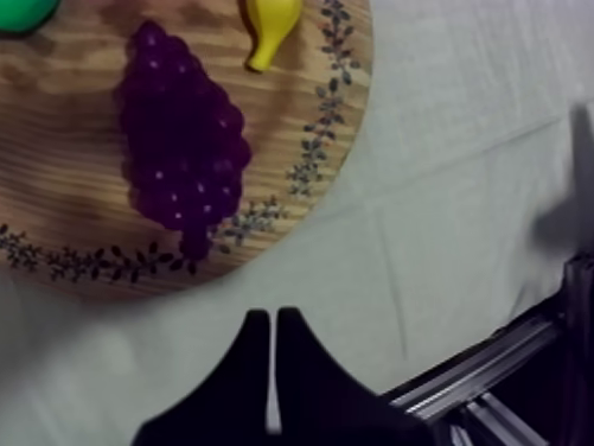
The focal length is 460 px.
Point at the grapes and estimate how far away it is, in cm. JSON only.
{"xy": [181, 148], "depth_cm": 23.0}
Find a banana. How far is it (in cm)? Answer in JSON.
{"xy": [270, 29], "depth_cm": 25.9}
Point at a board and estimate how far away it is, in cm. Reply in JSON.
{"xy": [19, 144], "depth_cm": 25.8}
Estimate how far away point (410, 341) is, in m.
0.351
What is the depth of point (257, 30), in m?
0.263
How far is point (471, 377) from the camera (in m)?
0.377
